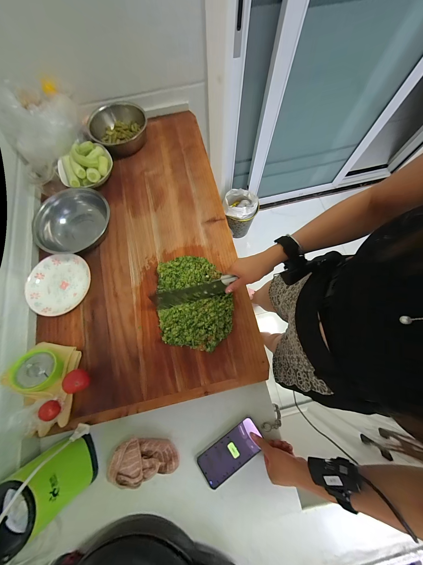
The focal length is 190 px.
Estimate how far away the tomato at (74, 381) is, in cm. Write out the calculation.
Edge pixels: (62, 381), (90, 381)
Real span across the view ~ 6.7 cm
Apparent span = 90 - 62 = 28 px
Distance from the camera = focal length * real span / apparent span = 190 * 6.7 / 28 = 45.5 cm
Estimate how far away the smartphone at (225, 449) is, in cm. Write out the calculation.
Edge pixels: (202, 474), (259, 430)
Real span across the view ~ 17.0 cm
Apparent span = sqrt((259 - 202)**2 + (474 - 430)**2) = 72 px
Distance from the camera = focal length * real span / apparent span = 190 * 17.0 / 72 = 44.9 cm
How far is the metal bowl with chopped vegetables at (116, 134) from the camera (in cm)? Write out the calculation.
Edge pixels: (86, 130), (146, 130)
Real span across the view ~ 21.2 cm
Apparent span = 146 - 86 = 60 px
Distance from the camera = focal length * real span / apparent span = 190 * 21.2 / 60 = 67.1 cm
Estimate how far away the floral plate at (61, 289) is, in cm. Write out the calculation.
Edge pixels: (24, 285), (90, 285)
Real span across the view ~ 18.6 cm
Apparent span = 90 - 24 = 66 px
Distance from the camera = focal length * real span / apparent span = 190 * 18.6 / 66 = 53.5 cm
